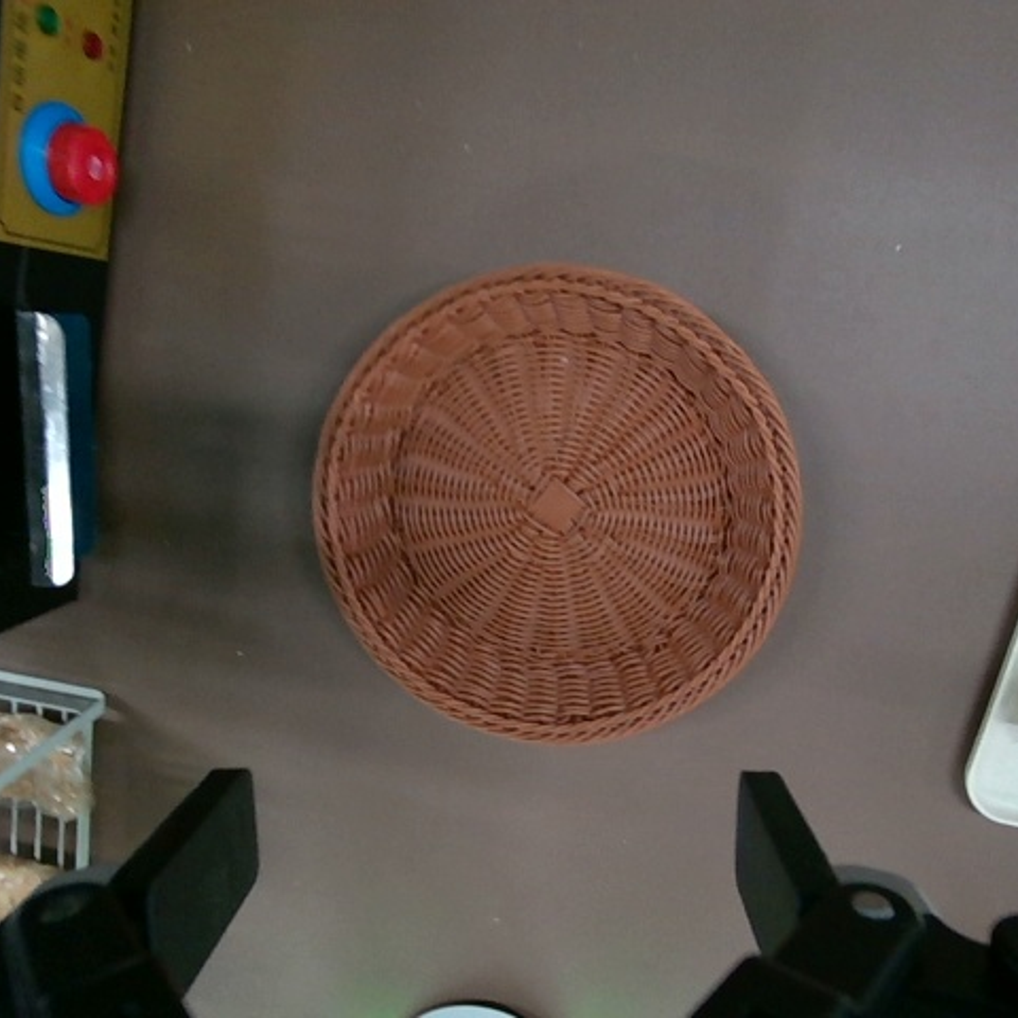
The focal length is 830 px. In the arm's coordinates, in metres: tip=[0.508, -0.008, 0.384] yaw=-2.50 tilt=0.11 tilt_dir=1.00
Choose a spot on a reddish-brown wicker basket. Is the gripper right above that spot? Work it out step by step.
Reddish-brown wicker basket: at (558, 503)
Where the gripper would land: (602, 484)
Gap right in the picture ≈ -0.028 m
Gap up in the picture ≈ -0.014 m
Picture right, in the arm's axes = (cos(yaw), sin(yaw)) = (cos(-2.50), sin(-2.50)) = (-0.801, -0.598)
Picture up, in the arm's axes = (-sin(yaw), cos(yaw)) = (0.598, -0.801)
Move = gap right × picture right + gap up × picture up = -0.028 × (-0.801, -0.598) + (-0.014) × (0.598, -0.801) = (0.014, 0.028) m
Goal = tip + move = (0.508, -0.008) + (0.014, 0.028) = (0.522, 0.020) m
Length of the move = √(0.014² + 0.028²) = 0.031 m
Lined up (within 0.02 m)? 0.031 ≥ 0.02, so no
